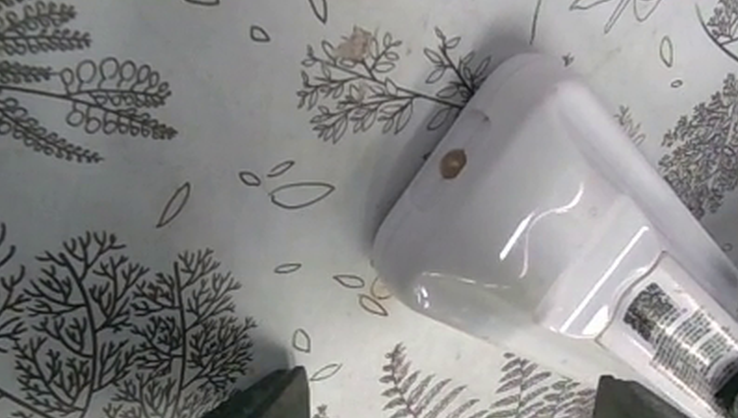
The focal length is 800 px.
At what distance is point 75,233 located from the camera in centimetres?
10.9

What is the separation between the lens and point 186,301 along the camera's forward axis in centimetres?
12.6

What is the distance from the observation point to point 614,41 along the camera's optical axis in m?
0.154

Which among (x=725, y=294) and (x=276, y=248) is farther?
(x=725, y=294)

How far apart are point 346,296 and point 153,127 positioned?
53mm

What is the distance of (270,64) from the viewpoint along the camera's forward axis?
0.113 m

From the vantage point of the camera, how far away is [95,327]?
119 millimetres

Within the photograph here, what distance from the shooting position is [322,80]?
120mm

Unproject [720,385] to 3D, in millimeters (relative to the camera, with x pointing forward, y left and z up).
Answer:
(184, -86, -43)

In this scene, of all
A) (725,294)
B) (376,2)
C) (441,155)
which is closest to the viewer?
(376,2)

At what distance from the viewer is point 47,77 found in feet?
0.320

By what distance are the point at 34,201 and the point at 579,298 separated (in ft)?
0.317

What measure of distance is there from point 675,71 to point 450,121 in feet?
0.209

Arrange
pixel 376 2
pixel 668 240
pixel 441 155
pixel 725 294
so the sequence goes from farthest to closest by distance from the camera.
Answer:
1. pixel 725 294
2. pixel 668 240
3. pixel 441 155
4. pixel 376 2

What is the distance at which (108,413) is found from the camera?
12.9 centimetres

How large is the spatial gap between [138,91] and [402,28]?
0.040 metres

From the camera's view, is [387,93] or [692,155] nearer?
[387,93]

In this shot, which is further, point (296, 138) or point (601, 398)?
point (601, 398)

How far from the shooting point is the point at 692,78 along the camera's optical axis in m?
0.177

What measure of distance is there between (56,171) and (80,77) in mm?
13

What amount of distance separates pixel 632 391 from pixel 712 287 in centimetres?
7.0

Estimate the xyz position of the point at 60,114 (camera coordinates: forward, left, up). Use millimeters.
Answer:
(101, 36, 11)

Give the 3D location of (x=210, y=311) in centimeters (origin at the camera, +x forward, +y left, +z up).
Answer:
(13.0, 2.5, -1.7)
